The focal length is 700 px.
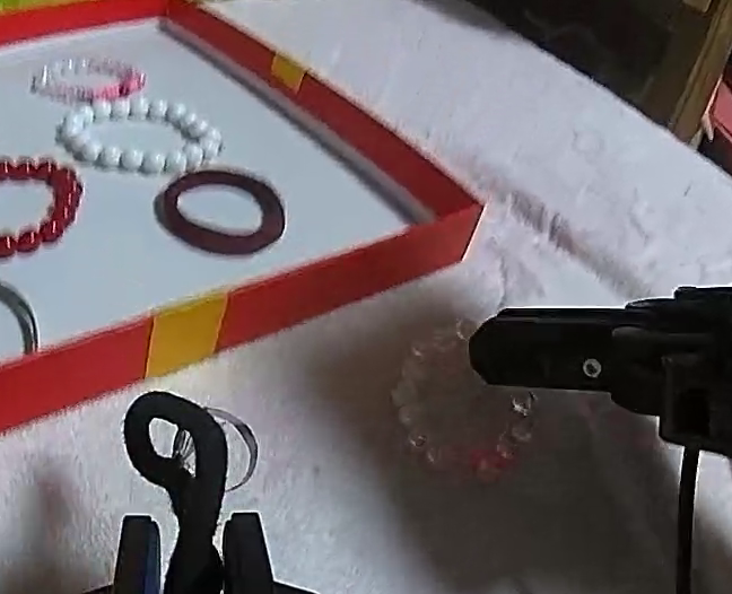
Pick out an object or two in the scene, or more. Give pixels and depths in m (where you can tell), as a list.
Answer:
- black cord (188, 487)
- red tray (1, 408): 0.170 m
- clear bead bracelet (464, 413)

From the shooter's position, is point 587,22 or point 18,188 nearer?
point 18,188

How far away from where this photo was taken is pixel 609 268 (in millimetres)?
331

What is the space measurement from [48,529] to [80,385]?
0.143ft

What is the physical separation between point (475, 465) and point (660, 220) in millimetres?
257

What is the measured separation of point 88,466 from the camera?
180mm

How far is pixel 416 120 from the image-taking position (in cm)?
40.7

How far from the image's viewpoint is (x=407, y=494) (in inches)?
8.01

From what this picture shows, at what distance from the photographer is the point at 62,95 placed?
0.32 meters

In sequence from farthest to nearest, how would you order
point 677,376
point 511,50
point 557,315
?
point 511,50, point 557,315, point 677,376

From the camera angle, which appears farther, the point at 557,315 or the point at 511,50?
the point at 511,50

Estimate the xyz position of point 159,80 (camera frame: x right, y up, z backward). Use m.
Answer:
(-0.107, 0.119, -0.353)

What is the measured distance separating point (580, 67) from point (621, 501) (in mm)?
796

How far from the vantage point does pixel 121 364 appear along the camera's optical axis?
0.630 ft

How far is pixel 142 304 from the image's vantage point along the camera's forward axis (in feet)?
0.74

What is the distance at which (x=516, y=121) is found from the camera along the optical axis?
449 millimetres

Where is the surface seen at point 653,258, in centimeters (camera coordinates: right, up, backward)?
(16.0, 2.3, -35.9)

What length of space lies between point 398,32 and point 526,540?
0.44m
